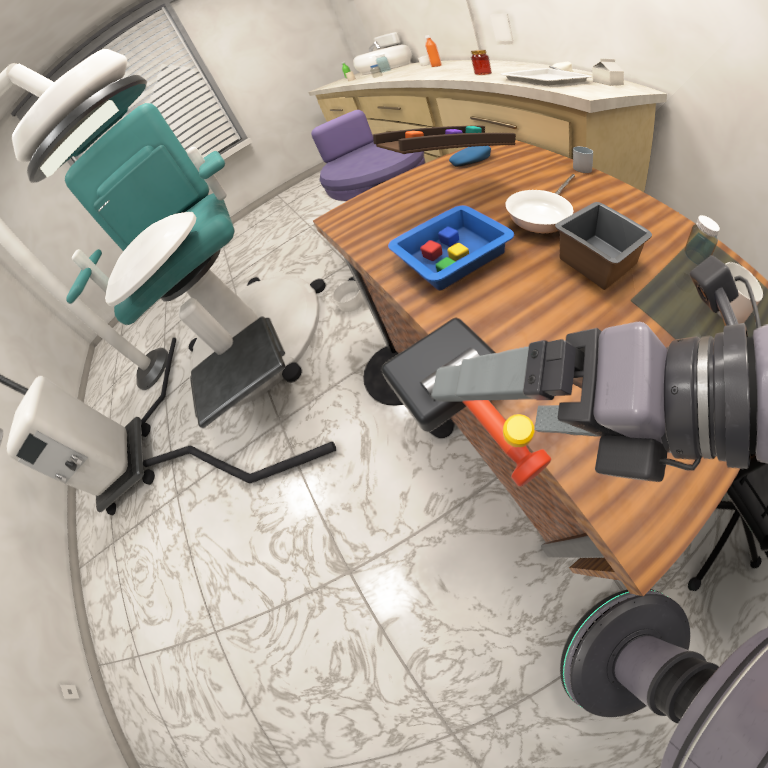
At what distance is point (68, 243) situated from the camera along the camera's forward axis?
84.46 inches

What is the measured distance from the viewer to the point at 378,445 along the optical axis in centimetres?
136.6

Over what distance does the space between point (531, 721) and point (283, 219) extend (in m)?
3.82

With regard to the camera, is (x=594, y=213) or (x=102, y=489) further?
(x=102, y=489)

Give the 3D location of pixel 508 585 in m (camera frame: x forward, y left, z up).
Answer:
(0.942, -0.438, -0.708)

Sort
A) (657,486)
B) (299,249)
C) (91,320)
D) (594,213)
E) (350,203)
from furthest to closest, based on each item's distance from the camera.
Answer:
(299,249)
(91,320)
(350,203)
(594,213)
(657,486)

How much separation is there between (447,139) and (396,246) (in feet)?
0.95

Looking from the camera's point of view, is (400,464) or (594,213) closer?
(594,213)

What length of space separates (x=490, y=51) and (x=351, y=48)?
2051mm

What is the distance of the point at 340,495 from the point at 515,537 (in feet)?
2.35

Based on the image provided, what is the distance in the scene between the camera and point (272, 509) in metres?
1.35

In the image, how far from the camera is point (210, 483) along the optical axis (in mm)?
1516

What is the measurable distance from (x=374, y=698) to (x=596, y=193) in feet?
6.13

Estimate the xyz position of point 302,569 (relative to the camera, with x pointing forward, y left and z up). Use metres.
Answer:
(1.175, 0.337, -0.766)

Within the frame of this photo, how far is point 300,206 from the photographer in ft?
9.26

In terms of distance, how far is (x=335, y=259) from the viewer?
213.3 centimetres

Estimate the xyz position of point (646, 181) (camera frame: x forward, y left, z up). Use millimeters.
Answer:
(1115, -1416, 1092)

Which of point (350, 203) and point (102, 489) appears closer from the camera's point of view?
point (350, 203)

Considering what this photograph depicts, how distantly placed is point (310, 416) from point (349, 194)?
3.389ft

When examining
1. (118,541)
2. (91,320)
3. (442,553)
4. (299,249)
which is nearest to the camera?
(442,553)

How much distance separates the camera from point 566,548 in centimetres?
66.5

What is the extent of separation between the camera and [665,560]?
0.30 m

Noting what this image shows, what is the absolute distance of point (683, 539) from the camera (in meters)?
0.30
